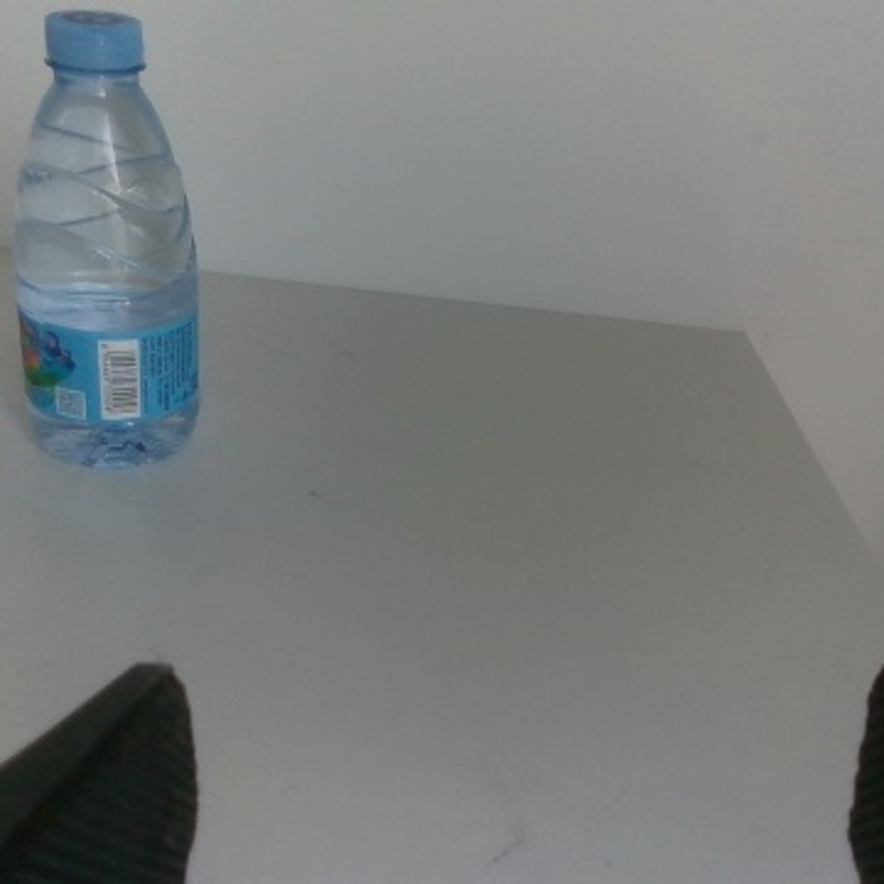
how much left or right till im lined up with the bottle located at (106, 244)
A) 14.0 cm to the left
B) 14.0 cm to the right
A)
depth of the bottle located at (106, 244)
A) 22.0 cm
B) 40.4 cm
B)
